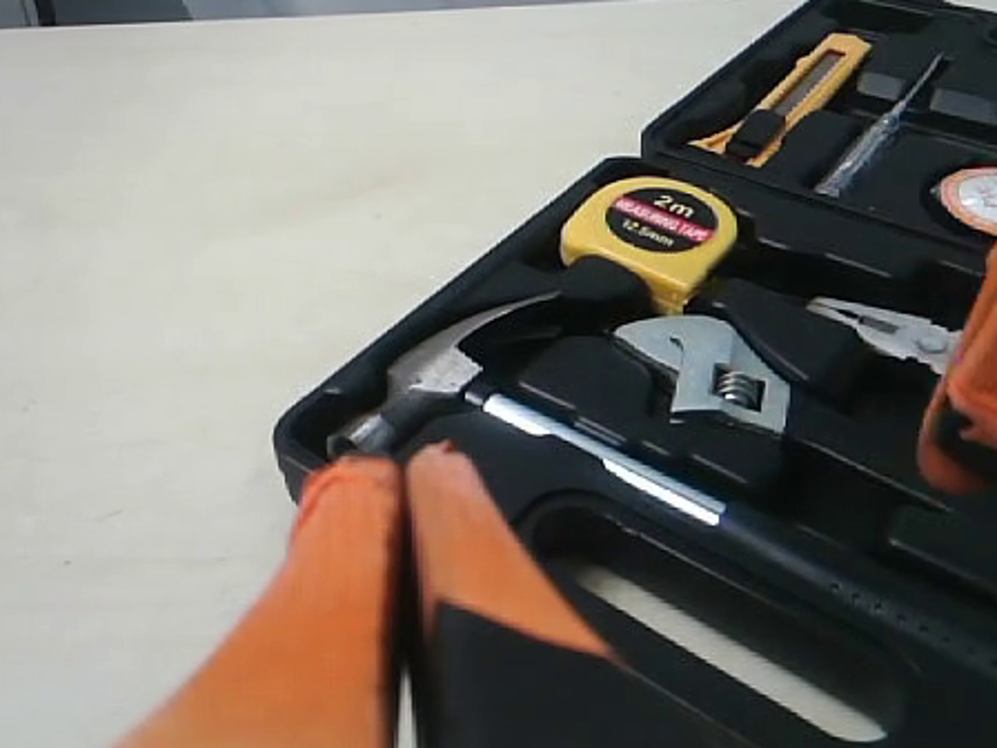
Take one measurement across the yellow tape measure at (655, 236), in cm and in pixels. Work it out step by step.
True span ≈ 5.7 cm
Edge pixels: (586, 201), (713, 266)
Span in the image = sqrt((713 - 586)^2 + (266 - 201)^2) = 143 px
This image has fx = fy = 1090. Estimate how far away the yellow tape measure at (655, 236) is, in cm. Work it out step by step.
Depth = focal length * true span / span in the image = 1090 * 5.7 / 143 = 43.4 cm
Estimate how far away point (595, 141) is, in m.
0.56
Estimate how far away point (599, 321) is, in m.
0.38
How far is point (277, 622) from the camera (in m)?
0.09
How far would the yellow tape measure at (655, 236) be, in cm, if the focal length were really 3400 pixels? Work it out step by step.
Depth = focal length * true span / span in the image = 3400 * 5.7 / 143 = 135.5 cm
